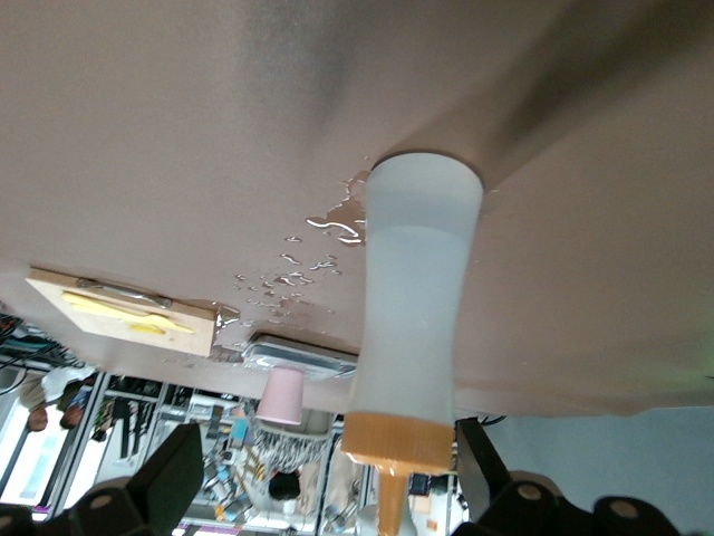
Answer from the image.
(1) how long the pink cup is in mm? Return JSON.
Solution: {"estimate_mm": 88}
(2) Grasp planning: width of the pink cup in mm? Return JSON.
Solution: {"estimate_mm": 62}
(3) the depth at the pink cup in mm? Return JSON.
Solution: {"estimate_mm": 692}
